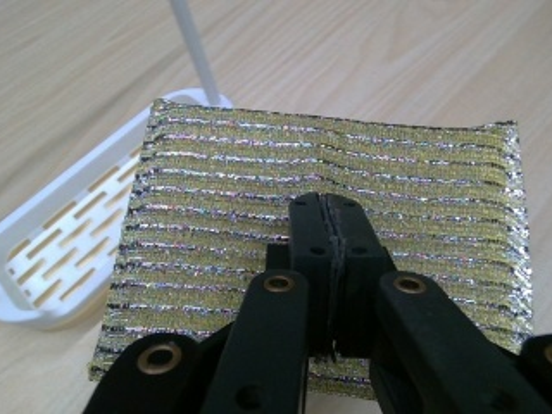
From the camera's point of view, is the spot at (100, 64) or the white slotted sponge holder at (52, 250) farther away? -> My answer is the spot at (100, 64).
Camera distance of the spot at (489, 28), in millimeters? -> Somewhere near 267 mm.
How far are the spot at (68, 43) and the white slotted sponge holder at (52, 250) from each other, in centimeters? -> Estimated: 19 cm.
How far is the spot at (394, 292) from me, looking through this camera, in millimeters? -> Depth: 70 mm.
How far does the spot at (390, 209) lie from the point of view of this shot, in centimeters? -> Around 11 cm.
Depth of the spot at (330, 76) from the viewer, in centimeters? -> The spot at (330, 76) sits about 26 cm away.
